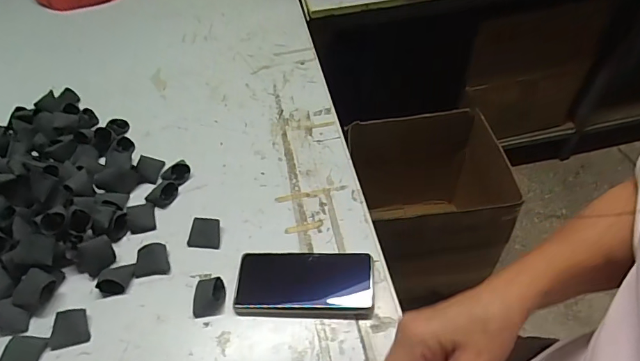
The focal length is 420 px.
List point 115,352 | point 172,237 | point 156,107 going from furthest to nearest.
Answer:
point 156,107
point 172,237
point 115,352

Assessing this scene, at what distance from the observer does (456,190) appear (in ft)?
4.486

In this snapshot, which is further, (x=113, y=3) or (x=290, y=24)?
(x=113, y=3)

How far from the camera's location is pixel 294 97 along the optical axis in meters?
0.724

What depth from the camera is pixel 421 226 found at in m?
0.970

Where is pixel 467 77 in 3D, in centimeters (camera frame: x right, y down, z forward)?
(45.6, -32.0, 129.8)

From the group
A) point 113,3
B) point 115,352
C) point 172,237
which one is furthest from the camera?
point 113,3

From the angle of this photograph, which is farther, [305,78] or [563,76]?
[563,76]

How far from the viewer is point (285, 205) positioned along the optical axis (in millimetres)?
580

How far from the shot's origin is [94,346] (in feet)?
1.546

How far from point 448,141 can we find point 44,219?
1009 millimetres

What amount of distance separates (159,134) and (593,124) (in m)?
1.427

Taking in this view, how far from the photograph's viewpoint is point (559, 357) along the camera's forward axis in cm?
38.7

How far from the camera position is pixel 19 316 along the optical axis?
0.484 metres

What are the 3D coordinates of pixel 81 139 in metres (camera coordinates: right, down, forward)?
(-0.382, -0.066, 0.668)

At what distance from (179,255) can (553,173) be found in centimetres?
144.8

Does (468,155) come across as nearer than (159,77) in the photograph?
No

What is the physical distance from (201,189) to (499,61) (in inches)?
39.12

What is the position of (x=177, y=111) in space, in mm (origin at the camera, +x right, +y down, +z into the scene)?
(-240, -117, 707)

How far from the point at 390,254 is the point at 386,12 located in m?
0.569

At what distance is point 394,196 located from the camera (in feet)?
4.507

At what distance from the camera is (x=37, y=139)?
0.647m

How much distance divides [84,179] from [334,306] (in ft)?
1.317
